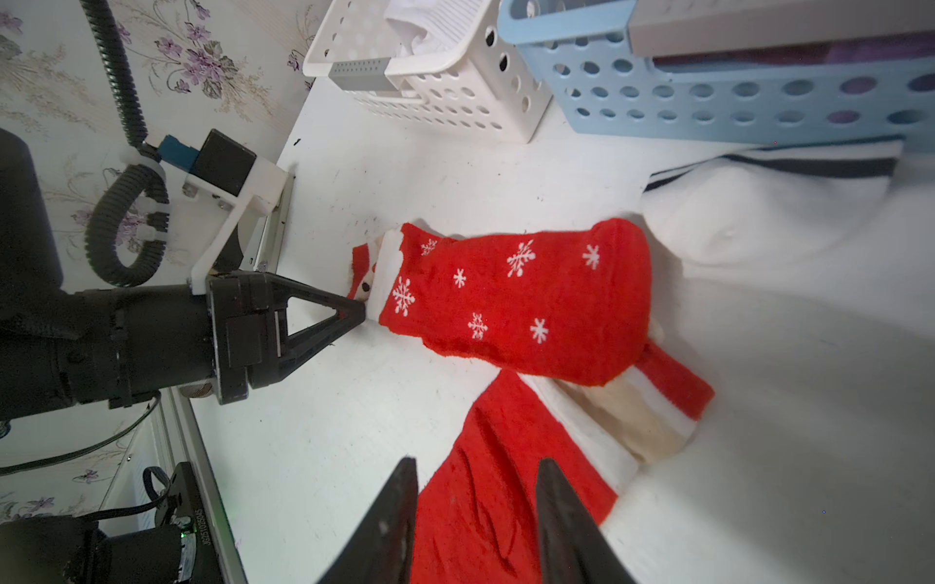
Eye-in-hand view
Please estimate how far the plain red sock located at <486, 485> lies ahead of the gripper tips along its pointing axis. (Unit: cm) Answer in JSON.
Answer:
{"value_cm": 5.0}
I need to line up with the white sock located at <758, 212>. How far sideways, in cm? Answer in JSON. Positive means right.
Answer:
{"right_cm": 10.3}
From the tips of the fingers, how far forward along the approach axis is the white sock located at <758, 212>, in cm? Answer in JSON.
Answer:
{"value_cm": 5.6}
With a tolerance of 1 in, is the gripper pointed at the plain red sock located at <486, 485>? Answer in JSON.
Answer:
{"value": false}
